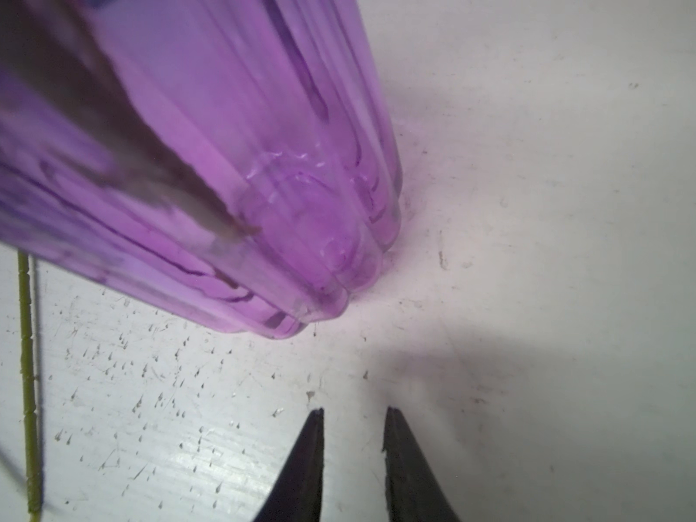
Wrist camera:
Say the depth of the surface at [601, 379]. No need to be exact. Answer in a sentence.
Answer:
The depth is 11 centimetres.
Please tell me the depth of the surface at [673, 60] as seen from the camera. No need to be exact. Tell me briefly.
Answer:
14 centimetres from the camera.
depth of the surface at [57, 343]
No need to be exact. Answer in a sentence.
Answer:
The depth is 16 centimetres.
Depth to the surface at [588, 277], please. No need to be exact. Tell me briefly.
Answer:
12 centimetres from the camera.
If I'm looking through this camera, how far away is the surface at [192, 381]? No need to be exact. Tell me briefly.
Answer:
Around 14 centimetres.
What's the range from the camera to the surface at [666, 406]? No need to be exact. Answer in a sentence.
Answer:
Its depth is about 10 centimetres.
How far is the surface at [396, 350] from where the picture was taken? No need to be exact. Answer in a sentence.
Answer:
The depth is 13 centimetres.
